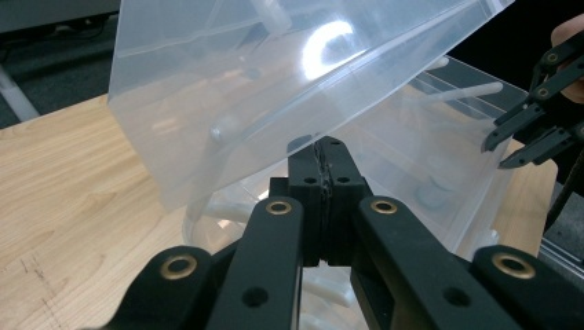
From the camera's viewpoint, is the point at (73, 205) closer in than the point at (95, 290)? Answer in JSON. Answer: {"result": false}
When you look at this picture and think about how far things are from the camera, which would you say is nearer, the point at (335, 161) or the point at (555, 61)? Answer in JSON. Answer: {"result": "point at (335, 161)"}
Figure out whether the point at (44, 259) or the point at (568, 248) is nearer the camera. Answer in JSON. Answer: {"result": "point at (44, 259)"}
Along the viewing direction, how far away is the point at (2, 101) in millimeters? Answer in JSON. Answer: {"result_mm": 1297}
